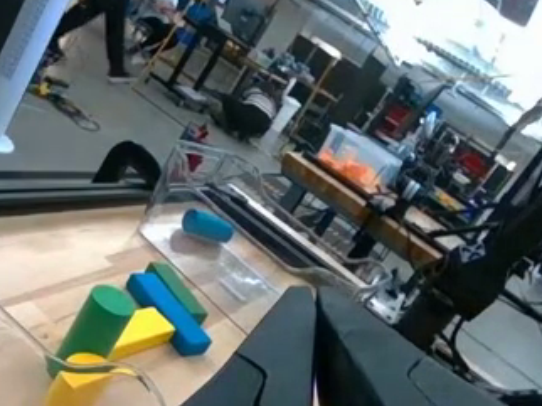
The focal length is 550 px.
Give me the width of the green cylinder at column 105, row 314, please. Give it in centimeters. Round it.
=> 3 cm, roughly.
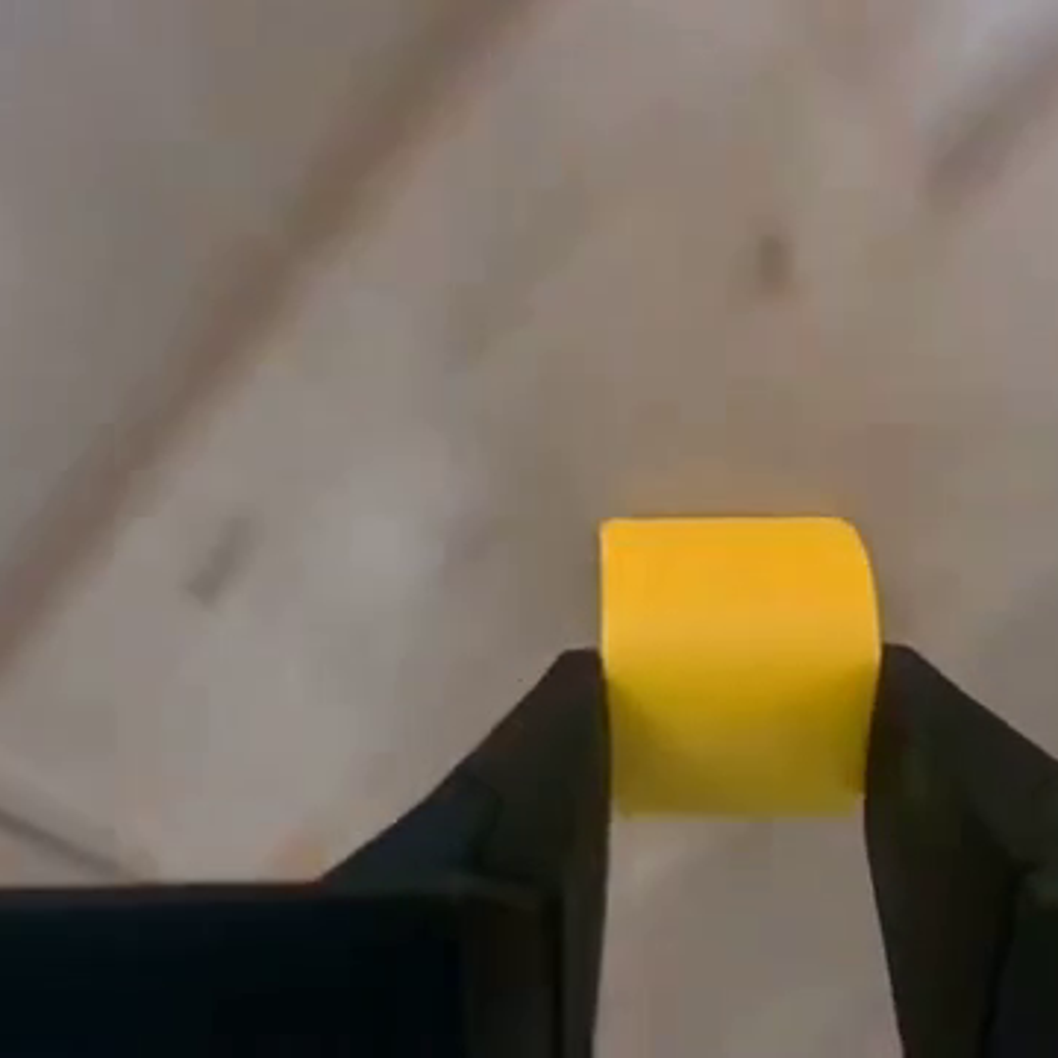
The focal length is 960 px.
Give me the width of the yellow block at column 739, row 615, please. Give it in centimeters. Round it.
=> 3 cm, roughly.
